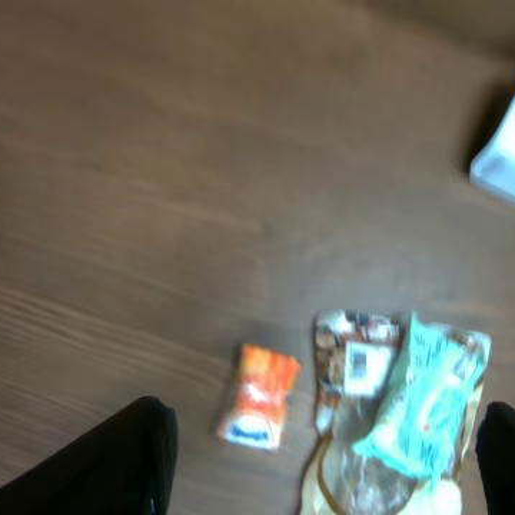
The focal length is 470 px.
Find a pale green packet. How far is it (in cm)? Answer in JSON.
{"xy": [441, 365], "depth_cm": 37.1}
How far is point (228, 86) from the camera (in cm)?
43.3
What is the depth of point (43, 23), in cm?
41.9
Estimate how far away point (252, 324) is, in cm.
39.9
